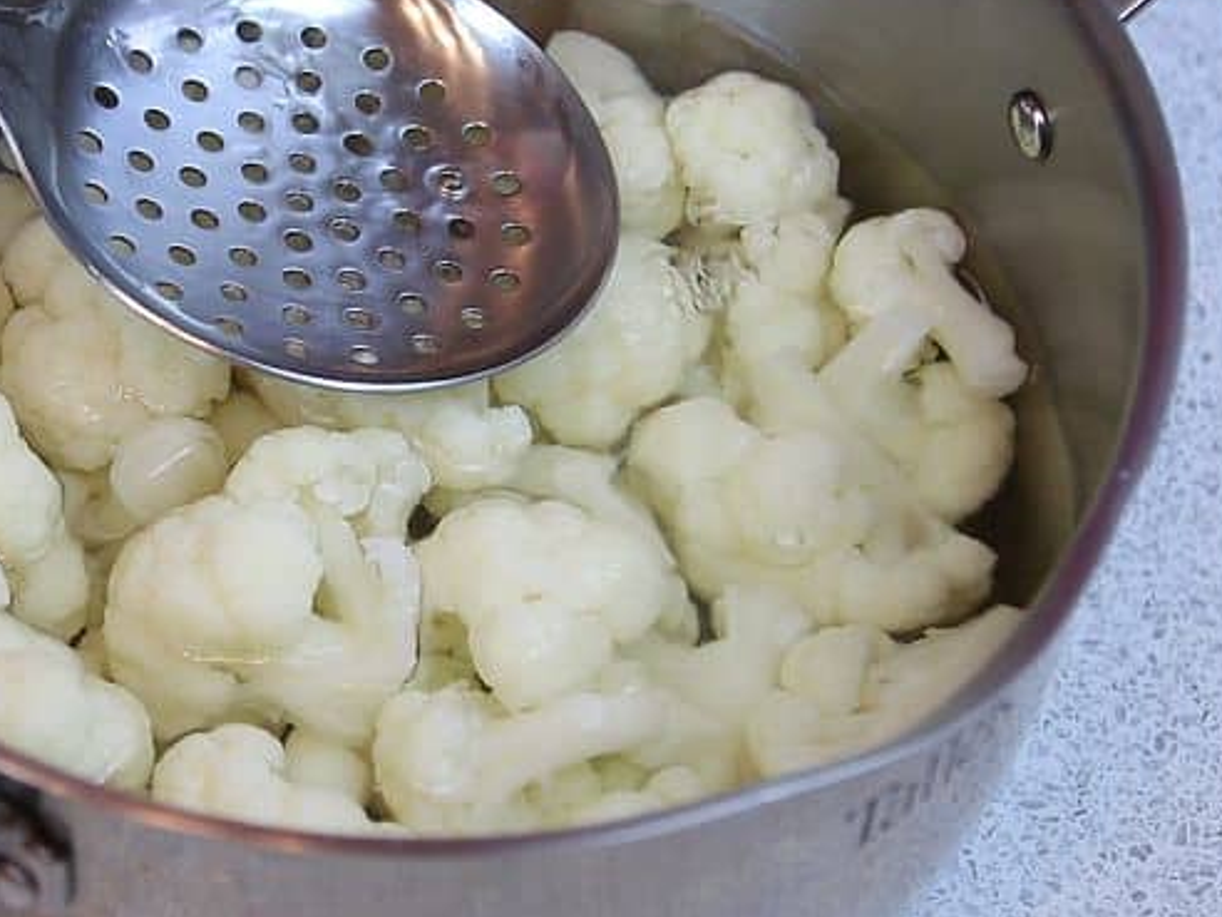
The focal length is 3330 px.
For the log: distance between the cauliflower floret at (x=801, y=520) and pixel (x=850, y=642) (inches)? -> 0.9 inches.
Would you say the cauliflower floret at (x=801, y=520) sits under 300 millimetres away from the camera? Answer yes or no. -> No.
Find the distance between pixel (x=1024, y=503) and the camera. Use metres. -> 0.521 metres.
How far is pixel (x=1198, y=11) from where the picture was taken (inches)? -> 24.5 inches.
